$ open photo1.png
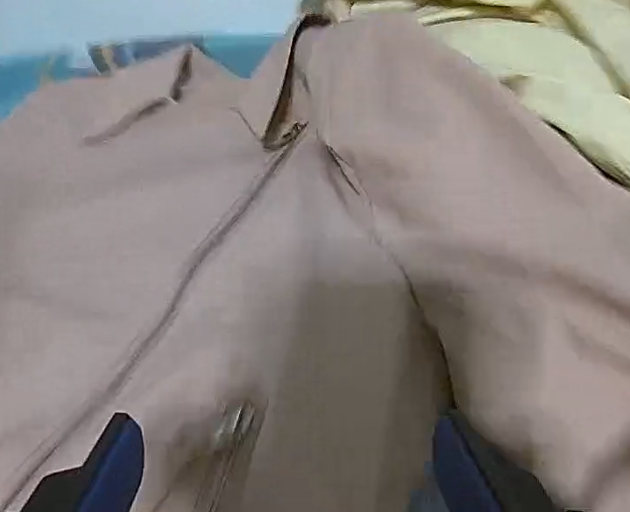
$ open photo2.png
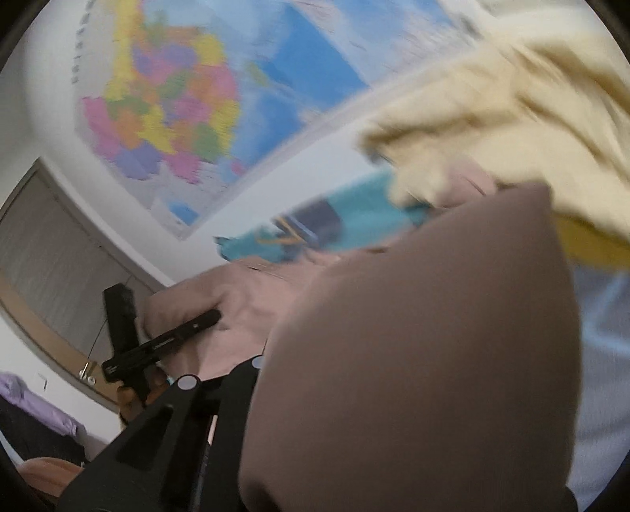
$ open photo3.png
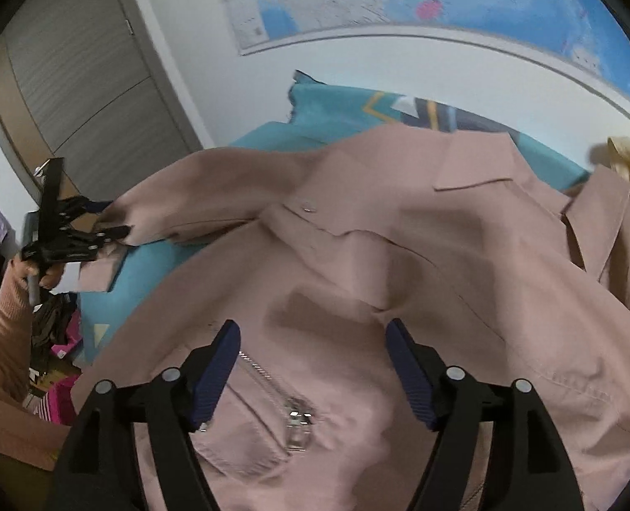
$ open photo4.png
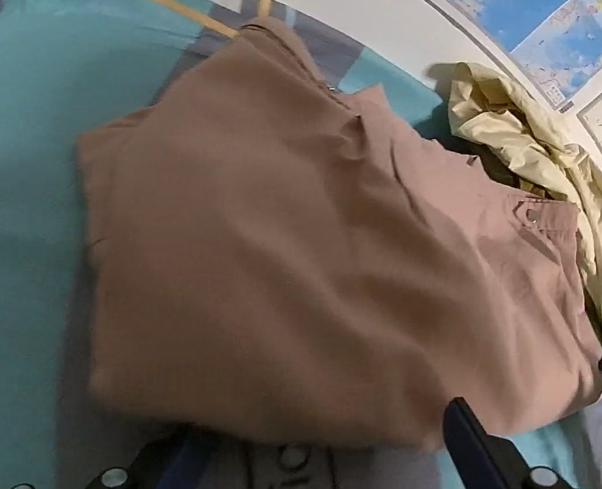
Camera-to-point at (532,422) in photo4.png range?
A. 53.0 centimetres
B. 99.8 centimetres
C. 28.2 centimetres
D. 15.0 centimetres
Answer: D
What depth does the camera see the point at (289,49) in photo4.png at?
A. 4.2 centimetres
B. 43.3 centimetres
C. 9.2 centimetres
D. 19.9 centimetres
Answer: D
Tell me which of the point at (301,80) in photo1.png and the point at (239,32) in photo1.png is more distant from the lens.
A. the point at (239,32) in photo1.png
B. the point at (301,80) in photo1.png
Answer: A
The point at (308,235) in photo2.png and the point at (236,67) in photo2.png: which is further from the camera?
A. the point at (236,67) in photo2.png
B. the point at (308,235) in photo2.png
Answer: B
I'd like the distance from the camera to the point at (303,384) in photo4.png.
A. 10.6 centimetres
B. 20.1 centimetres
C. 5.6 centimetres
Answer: A
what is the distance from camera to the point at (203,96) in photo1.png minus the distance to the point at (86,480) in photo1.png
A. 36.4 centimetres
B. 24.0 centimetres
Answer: A
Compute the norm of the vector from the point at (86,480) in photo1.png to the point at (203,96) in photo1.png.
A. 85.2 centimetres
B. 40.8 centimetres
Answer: B
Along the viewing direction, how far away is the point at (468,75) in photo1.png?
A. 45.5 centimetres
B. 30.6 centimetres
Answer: B
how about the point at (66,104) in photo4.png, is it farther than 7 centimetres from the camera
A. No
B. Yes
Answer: B
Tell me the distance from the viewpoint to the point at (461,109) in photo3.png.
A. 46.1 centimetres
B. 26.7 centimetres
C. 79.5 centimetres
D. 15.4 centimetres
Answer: B
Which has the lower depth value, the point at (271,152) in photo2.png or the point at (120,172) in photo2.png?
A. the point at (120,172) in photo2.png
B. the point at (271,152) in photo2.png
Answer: B
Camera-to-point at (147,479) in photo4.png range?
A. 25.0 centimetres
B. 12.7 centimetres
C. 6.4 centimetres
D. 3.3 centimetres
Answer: C
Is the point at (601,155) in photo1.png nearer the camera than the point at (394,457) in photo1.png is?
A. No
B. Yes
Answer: A
